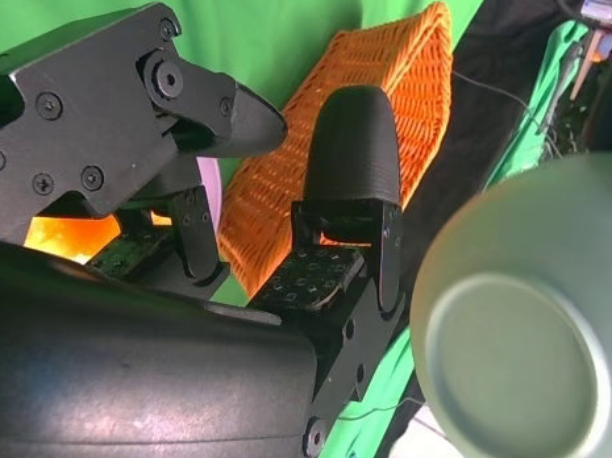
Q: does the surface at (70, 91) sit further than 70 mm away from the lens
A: Yes.
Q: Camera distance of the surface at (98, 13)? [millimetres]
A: 235 mm.
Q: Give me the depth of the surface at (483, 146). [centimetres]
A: 94.0 cm.
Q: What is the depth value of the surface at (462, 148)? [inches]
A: 37.4 in.
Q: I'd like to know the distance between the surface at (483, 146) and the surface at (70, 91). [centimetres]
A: 94.0 cm.
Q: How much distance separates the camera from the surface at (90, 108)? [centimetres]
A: 9.1 cm.
